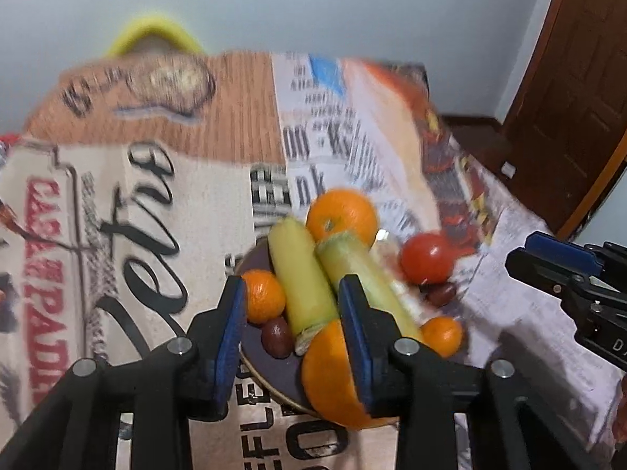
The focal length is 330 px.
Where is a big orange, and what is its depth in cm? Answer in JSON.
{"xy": [340, 210], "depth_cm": 26.2}
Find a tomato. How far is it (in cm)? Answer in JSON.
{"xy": [427, 256], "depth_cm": 25.2}
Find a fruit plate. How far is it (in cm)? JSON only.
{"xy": [277, 375], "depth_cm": 18.0}
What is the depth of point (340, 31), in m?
1.216
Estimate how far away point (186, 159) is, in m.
0.340
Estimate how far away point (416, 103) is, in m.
0.484
